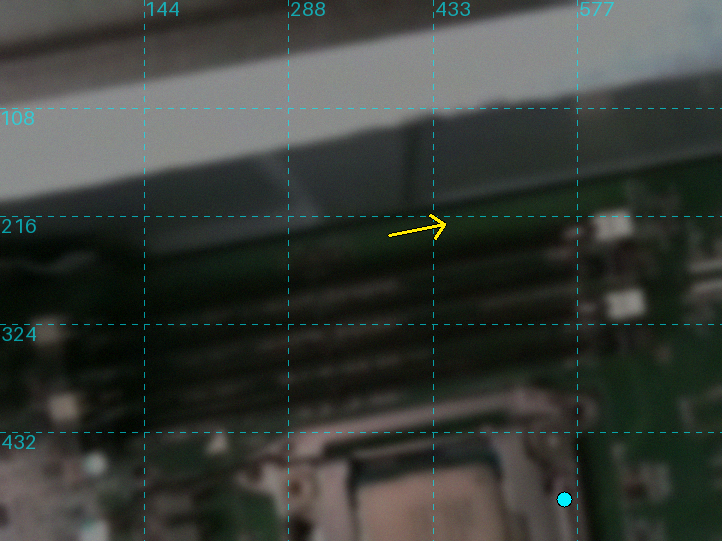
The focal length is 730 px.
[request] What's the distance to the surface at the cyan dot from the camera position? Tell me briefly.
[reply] 19.3 cm from the camera.
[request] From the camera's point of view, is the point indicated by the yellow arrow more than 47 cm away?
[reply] no
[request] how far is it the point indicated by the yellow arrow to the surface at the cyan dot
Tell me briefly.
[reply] Looks like 8.3 cm.
